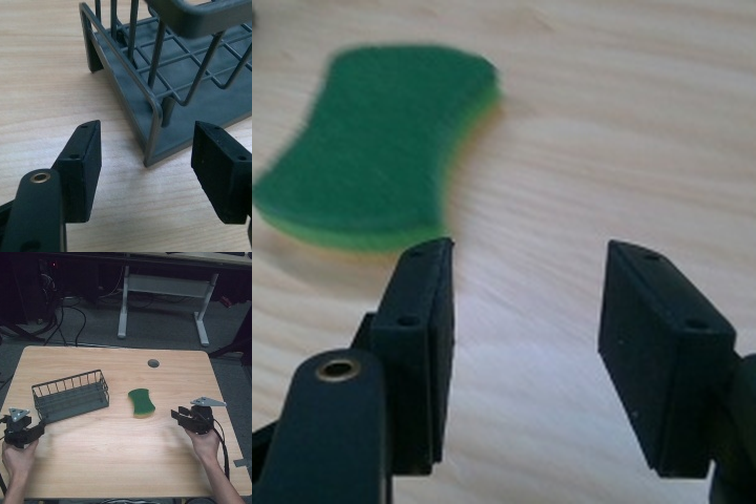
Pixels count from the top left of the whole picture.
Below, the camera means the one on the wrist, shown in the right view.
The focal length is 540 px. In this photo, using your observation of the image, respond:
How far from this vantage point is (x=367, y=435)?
59 millimetres

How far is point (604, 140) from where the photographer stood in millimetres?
230

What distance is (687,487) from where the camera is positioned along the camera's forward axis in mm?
148

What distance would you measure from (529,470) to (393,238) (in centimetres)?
8.7

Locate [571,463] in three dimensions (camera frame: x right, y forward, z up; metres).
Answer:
(0.020, 0.154, -0.061)

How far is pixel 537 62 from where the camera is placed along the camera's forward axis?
0.265 meters

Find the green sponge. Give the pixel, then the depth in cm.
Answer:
[379, 141], 20.1 cm

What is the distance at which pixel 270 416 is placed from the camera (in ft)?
0.556

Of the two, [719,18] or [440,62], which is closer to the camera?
[440,62]

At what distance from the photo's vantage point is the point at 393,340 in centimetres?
7.5

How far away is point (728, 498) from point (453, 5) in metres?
0.294

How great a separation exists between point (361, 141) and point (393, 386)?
0.144 meters

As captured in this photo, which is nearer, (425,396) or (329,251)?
(425,396)

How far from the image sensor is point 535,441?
6.24 inches

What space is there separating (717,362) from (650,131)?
17.2cm

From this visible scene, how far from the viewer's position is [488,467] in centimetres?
15.5

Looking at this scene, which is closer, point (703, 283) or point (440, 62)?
point (703, 283)

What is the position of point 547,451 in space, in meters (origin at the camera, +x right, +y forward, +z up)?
(0.013, 0.157, -0.058)
